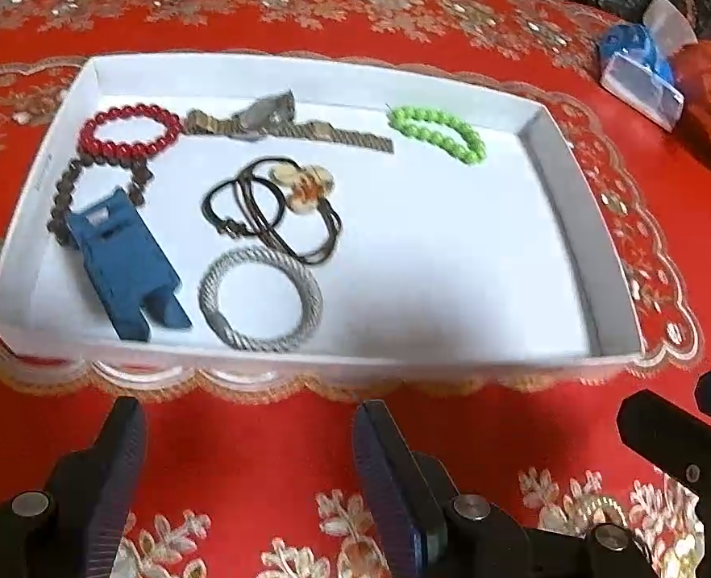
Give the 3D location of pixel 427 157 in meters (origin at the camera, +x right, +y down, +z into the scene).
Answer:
(0.051, -0.087, 0.326)

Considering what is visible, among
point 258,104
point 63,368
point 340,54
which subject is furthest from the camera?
point 340,54

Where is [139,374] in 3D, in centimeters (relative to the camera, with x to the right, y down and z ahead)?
(-9.8, 4.0, 21.0)

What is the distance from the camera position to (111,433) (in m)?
0.09

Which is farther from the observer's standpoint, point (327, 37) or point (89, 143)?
point (327, 37)

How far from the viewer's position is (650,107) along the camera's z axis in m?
0.46

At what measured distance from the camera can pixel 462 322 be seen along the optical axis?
0.26m

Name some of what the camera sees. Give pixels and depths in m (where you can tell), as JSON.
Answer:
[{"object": "green bead bracelet", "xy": [436, 130]}, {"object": "blue clip", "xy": [126, 259], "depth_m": 0.185}, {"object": "dark bead bracelet", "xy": [65, 195]}, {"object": "metal watch band", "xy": [294, 130]}, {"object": "white tray", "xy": [589, 251], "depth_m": 0.300}, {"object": "silver bangle", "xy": [260, 296]}]

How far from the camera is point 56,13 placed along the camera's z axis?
0.35 meters

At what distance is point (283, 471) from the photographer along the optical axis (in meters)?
0.20

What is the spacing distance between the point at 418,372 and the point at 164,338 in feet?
0.39

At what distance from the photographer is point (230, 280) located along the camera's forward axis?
24.2cm

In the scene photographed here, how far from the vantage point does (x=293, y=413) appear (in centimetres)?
22.0

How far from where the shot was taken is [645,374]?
0.28 metres

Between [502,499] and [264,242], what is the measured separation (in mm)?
179

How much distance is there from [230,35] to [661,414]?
39.5 cm

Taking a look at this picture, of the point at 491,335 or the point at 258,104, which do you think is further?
the point at 258,104

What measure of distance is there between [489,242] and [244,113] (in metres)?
0.17
